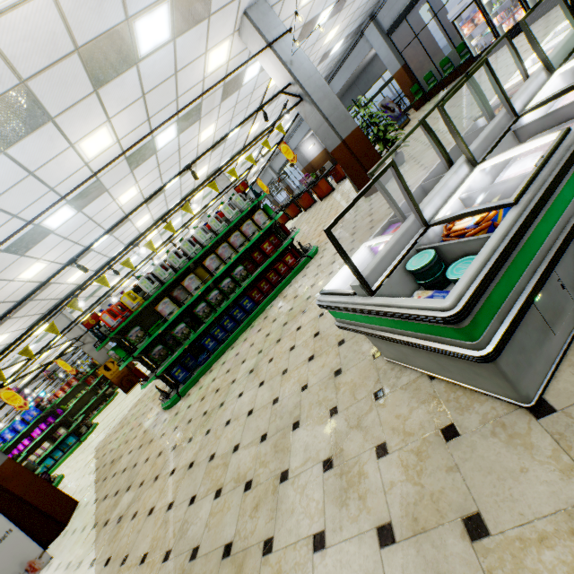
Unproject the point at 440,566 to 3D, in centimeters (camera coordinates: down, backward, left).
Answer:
(118, -122, -65)

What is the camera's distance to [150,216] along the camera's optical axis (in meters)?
13.1

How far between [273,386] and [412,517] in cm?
225

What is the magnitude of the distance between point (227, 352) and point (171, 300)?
1.68m

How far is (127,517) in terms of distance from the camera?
145 inches

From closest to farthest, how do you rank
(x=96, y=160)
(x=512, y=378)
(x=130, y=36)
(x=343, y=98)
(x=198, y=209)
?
(x=512, y=378), (x=130, y=36), (x=96, y=160), (x=198, y=209), (x=343, y=98)

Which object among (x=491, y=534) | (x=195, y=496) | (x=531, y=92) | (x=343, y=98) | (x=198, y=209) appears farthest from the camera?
(x=343, y=98)

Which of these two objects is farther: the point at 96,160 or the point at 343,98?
the point at 343,98

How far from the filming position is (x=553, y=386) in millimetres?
1416

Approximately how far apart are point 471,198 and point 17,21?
202 inches

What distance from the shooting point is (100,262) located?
42.5 ft

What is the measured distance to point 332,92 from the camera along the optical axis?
6965 mm

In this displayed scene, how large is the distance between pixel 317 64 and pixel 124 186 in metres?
11.4

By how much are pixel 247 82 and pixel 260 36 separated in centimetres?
320

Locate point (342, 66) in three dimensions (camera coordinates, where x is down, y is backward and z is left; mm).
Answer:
(-13102, -17078, -3282)

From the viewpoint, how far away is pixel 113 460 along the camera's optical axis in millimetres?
6207

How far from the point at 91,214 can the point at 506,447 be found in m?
10.3

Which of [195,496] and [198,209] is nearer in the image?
[195,496]

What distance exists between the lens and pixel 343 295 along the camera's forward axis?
1950 millimetres

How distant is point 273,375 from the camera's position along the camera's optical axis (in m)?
3.73

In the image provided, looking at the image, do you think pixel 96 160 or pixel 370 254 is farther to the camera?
pixel 96 160

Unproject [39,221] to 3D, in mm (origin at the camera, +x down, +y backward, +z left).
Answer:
(-1539, -6793, 5848)

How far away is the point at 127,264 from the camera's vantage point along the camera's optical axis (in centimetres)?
563
